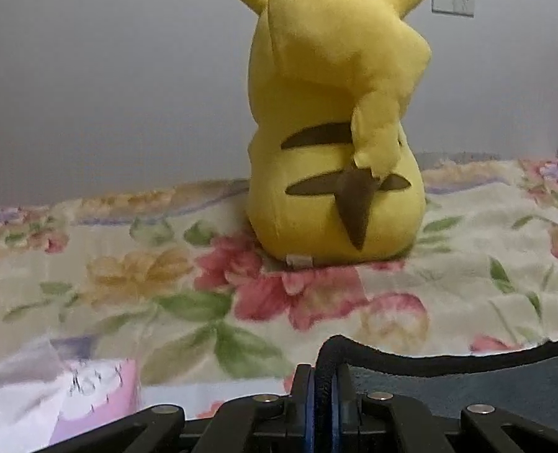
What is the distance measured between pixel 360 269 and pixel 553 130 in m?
1.596

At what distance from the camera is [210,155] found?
155.5 cm

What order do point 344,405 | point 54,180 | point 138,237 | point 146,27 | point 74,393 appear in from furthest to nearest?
point 54,180, point 146,27, point 138,237, point 74,393, point 344,405

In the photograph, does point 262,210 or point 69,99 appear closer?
point 262,210

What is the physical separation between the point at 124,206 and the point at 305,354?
19.47 inches

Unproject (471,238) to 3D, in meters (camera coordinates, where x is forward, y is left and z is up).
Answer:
(0.631, -0.278, -0.015)

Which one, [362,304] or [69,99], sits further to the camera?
[69,99]

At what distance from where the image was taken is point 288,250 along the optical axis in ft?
1.870

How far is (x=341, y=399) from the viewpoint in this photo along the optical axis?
0.107 m

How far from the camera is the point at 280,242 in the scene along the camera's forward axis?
57.1 cm

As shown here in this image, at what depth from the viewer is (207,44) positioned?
55.88 inches

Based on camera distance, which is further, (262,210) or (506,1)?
(506,1)

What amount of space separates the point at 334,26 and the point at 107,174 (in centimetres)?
125.6

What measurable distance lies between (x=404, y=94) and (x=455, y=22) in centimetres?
124.3

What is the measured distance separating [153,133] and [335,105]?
1.107 metres

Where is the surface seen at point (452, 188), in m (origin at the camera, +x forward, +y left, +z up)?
(0.803, -0.315, 0.073)

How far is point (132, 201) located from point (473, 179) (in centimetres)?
63.8

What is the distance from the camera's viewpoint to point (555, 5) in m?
1.452

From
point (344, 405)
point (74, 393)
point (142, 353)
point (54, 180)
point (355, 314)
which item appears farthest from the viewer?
point (54, 180)

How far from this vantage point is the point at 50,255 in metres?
0.619

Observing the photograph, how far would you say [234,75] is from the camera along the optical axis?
1465mm

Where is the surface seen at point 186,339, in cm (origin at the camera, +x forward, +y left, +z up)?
(45.2, 9.5, -11.3)

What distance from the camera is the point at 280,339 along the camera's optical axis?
0.449 meters
